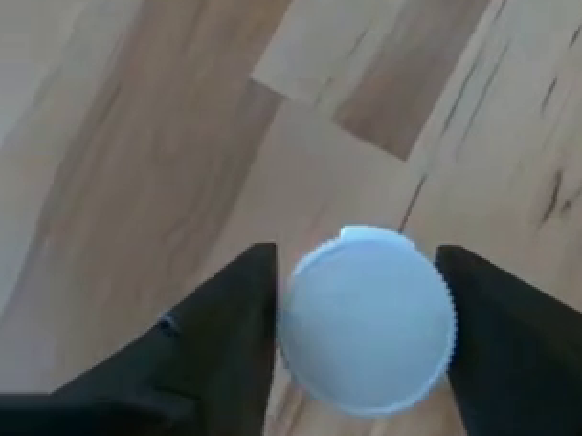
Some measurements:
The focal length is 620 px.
Question: Give your best guess for how wide the white-capped bottle is. Say it as you would aloud.
Answer: Three centimetres

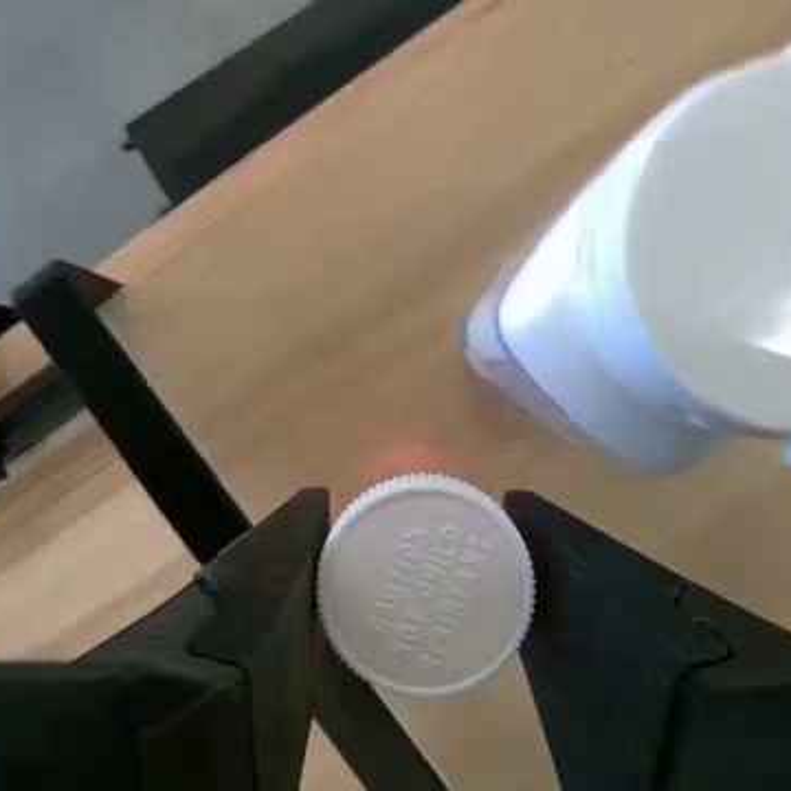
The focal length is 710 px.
Question: Give your best guess for how wide the small white-capped bottle located at (422,583) is. Say it as you would aloud.
Answer: Three centimetres

